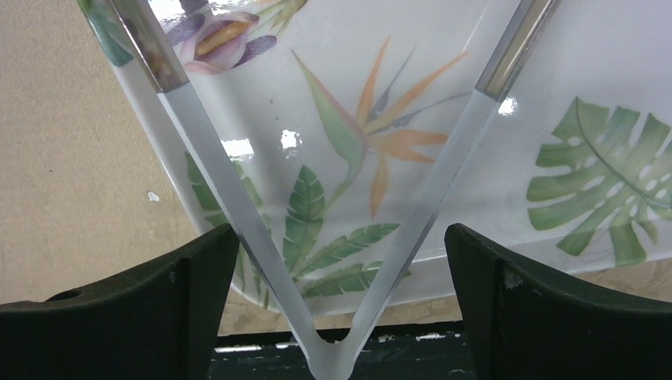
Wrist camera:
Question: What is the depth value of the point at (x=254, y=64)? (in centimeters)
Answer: 13.5

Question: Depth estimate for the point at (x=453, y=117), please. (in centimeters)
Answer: 14.2

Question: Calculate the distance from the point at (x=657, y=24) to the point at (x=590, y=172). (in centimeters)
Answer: 6.0

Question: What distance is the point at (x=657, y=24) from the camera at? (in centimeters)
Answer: 12.4

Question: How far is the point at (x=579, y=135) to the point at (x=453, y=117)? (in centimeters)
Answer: 5.5

